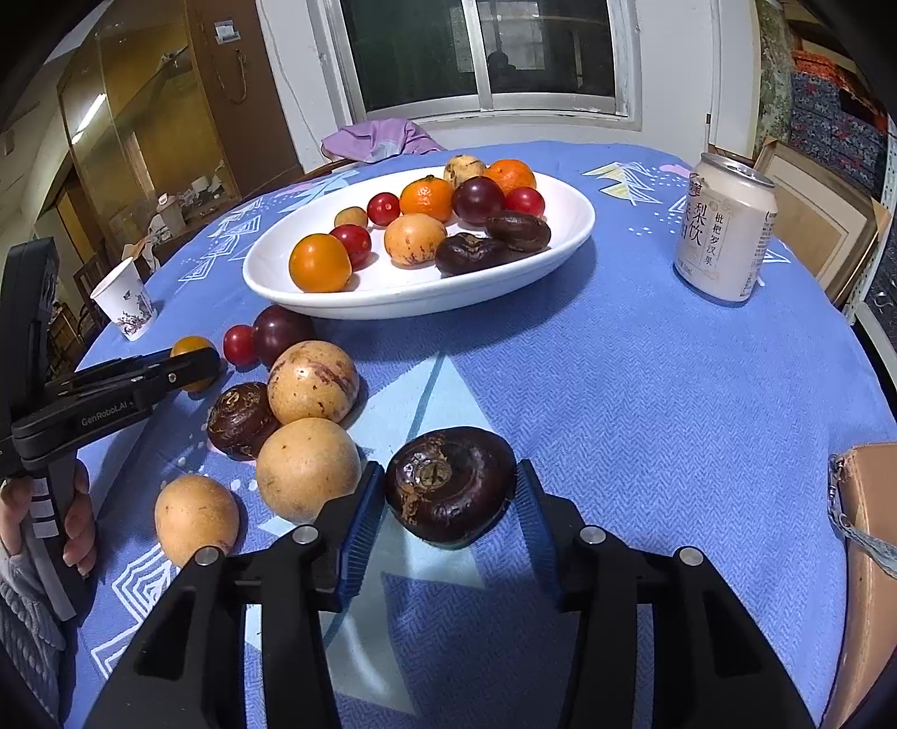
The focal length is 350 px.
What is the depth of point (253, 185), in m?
0.963
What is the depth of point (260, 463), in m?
0.118
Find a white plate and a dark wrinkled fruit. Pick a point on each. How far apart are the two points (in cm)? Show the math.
White plate: pixel (419, 294), depth ≈ 14.3 cm
Dark wrinkled fruit: pixel (449, 481), depth ≈ 10.9 cm
Difference in the image plane ≈ 7.1 cm
Depth difference = 14.3 − 10.9 = 3.4 cm
Straight-line distance = √(difference in the image plane² + depth difference²) = √(7.1² + 3.4²) = 7.9 cm
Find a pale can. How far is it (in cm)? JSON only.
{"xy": [717, 218], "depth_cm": 13.9}
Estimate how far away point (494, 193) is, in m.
0.226
